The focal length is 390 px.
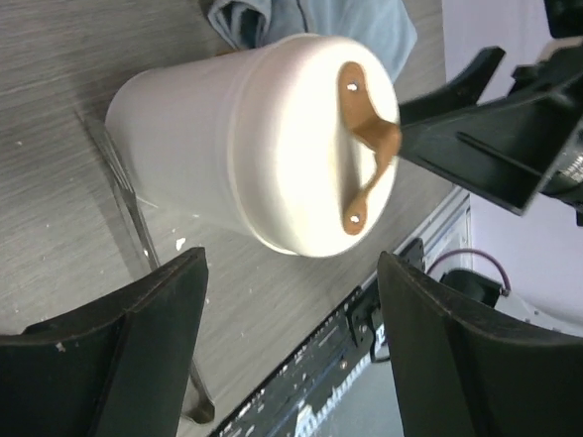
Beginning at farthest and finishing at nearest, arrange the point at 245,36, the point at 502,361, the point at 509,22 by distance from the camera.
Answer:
the point at 509,22 → the point at 245,36 → the point at 502,361

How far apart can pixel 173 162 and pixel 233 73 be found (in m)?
0.060

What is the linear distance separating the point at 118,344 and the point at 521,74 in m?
0.296

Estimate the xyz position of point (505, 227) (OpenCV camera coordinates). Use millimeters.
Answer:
(410, 17, 737)

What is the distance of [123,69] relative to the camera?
0.874ft

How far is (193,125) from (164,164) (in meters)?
0.040

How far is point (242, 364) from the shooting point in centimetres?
39.5

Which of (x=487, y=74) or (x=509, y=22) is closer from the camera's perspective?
(x=487, y=74)

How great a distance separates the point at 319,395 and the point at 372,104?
0.421m

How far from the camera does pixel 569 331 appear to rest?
2.305 feet

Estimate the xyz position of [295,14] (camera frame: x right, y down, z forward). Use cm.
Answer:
(0.3, -15.8, 29.8)

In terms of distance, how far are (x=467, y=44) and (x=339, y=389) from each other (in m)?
0.557

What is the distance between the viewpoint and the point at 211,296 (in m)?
0.353

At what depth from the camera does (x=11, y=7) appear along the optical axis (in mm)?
218

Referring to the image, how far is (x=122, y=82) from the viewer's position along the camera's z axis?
10.57 inches

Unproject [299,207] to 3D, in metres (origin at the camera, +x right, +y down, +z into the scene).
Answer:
(0.004, -0.005, 0.171)

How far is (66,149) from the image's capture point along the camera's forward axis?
0.250 m

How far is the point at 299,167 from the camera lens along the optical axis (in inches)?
6.50

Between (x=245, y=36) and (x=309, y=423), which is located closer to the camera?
(x=245, y=36)

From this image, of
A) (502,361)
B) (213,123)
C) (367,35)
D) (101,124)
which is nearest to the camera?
(502,361)

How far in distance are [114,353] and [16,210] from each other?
0.698 ft

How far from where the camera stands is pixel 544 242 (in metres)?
0.699
